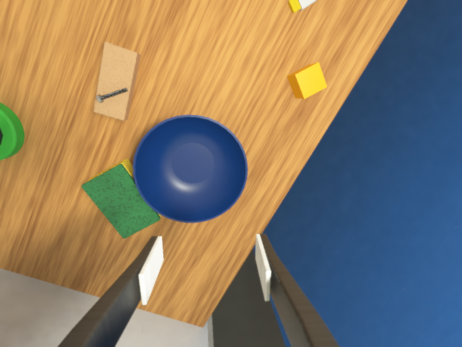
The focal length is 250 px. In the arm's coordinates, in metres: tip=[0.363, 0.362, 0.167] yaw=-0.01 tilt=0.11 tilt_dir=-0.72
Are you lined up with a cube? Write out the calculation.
Cube: pixel (307, 81)
Where the gripper would land: (203, 152)
Offset right in the image ≈ 0.153 m
Offset up in the image ≈ 0.111 m
Image right, in the arm's axes = (cos(yaw), sin(yaw)) = (cos(-0.01), sin(-0.01)) = (1.000, -0.010)
Image up, in the arm's axes = (-sin(yaw), cos(yaw)) = (0.010, 1.000)
Move = offset right * image right + offset up * image up = 0.153 * (1.000, -0.010) + 0.111 * (0.010, 1.000) = (0.154, 0.109) m
New position = tip + move = (0.363, 0.362) + (0.154, 0.109) = (0.517, 0.471) m
Distance to move = sqrt(0.154^2 + 0.109^2) = 0.189 m
Lined up (within 0.02 m)? 0.189 >= 0.02, so no
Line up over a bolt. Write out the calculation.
Bolt: pixel (110, 95)
Where the gripper would land: (203, 152)
Offset right in the image ≈ -0.125 m
Offset up in the image ≈ 0.092 m
Image right, in the arm's axes = (cos(yaw), sin(yaw)) = (cos(-0.01), sin(-0.01)) = (1.000, -0.010)
Image up, in the arm's axes = (-sin(yaw), cos(yaw)) = (0.010, 1.000)
Move = offset right * image right + offset up * image up = -0.125 * (1.000, -0.010) + 0.092 * (0.010, 1.000) = (-0.124, 0.093) m
New position = tip + move = (0.363, 0.362) + (-0.124, 0.093) = (0.239, 0.455) m
Distance to move = sqrt((-0.124)^2 + 0.093^2) = 0.155 m
Lined up already (within 0.02 m)? 0.155 >= 0.02, so no
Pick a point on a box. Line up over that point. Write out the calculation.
Box: pixel (116, 79)
Where the gripper would land: (203, 152)
Offset right in the image ≈ -0.117 m
Offset up in the image ≈ 0.113 m
Image right, in the arm's axes = (cos(yaw), sin(yaw)) = (cos(-0.01), sin(-0.01)) = (1.000, -0.010)
Image up, in the arm's axes = (-sin(yaw), cos(yaw)) = (0.010, 1.000)
Move = offset right * image right + offset up * image up = -0.117 * (1.000, -0.010) + 0.113 * (0.010, 1.000) = (-0.116, 0.114) m
New position = tip + move = (0.363, 0.362) + (-0.116, 0.114) = (0.247, 0.476) m
Distance to move = sqrt((-0.116)^2 + 0.114^2) = 0.163 m
Lined up already (within 0.02 m)? 0.163 >= 0.02, so no
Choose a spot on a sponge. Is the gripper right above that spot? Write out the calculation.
Sponge: pixel (120, 199)
Where the gripper would land: (203, 152)
Offset right in the image ≈ -0.130 m
Offset up in the image ≈ -0.063 m
Image right, in the arm's axes = (cos(yaw), sin(yaw)) = (cos(-0.01), sin(-0.01)) = (1.000, -0.010)
Image up, in the arm's axes = (-sin(yaw), cos(yaw)) = (0.010, 1.000)
Move = offset right * image right + offset up * image up = -0.130 * (1.000, -0.010) + (-0.063) * (0.010, 1.000) = (-0.131, -0.062) m
New position = tip + move = (0.363, 0.362) + (-0.131, -0.062) = (0.232, 0.300) m
Distance to move = sqrt((-0.131)^2 + (-0.062)^2) = 0.145 m
Lined up (within 0.02 m)? 0.145 >= 0.02, so no
